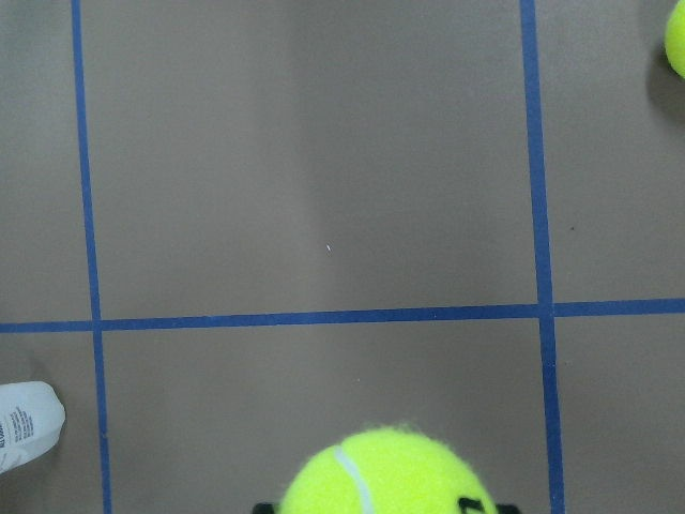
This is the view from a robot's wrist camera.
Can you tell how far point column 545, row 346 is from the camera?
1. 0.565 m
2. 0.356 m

2.

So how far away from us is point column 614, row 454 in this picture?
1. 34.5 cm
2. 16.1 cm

1.

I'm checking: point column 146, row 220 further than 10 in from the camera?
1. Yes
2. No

1.

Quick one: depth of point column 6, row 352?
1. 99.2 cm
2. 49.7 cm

2.

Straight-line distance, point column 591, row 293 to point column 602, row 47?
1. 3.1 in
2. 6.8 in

2.

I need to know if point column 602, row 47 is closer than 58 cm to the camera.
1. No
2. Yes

2.

